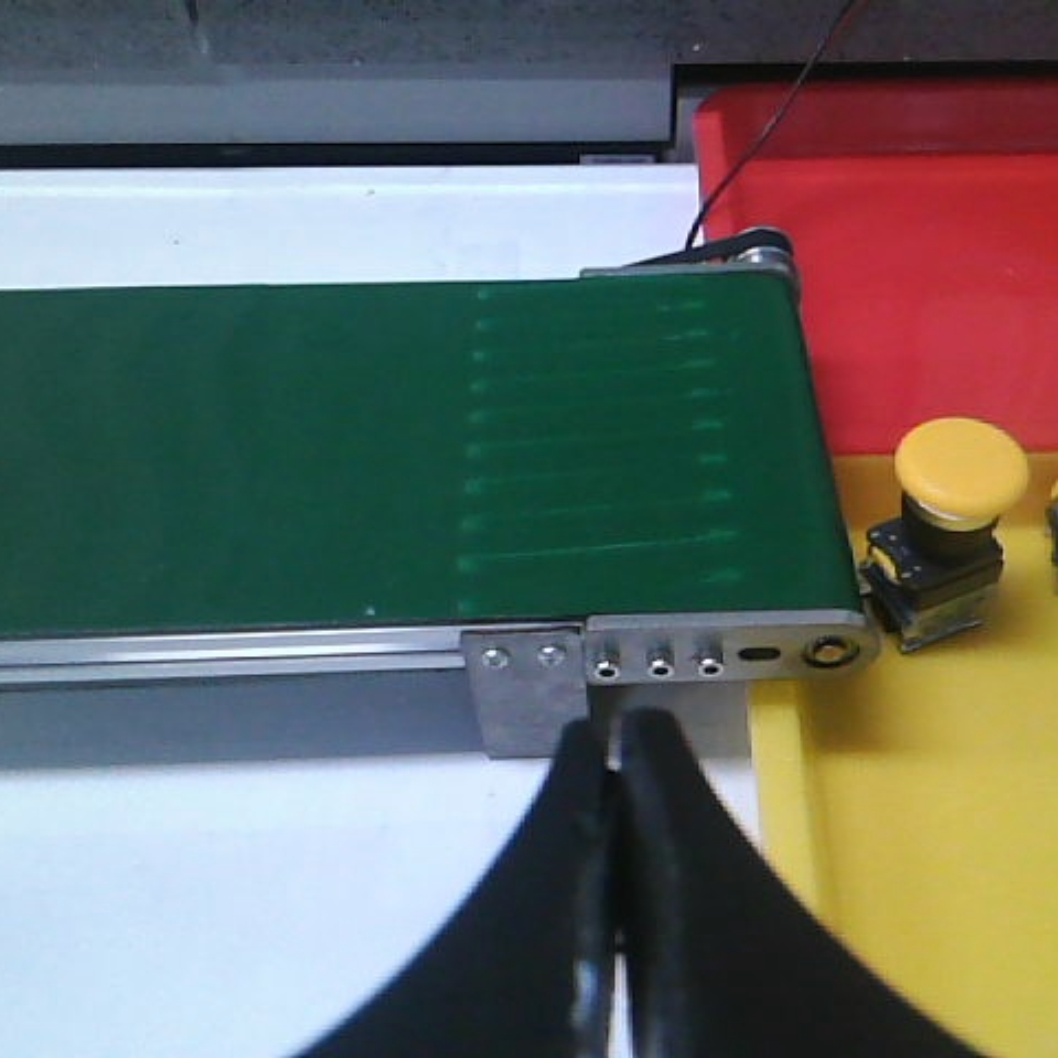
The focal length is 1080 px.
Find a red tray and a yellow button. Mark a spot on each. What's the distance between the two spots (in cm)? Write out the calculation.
Red tray: pixel (1021, 243), depth: about 51.0 cm
Yellow button: pixel (962, 468), depth: about 31.5 cm
Offset in the image plane: about 14.3 cm
Depth offset = 51.0 - 31.5 = 19.5 cm
Distance = sqrt(offset in the image plane^2 + depth offset^2) = sqrt(14.3^2 + 19.5^2) = 24.2 cm
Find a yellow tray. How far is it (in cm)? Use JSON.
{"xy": [1054, 814], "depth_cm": 32.5}
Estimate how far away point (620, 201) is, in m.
0.543
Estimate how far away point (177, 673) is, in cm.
29.9
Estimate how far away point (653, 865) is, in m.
0.084
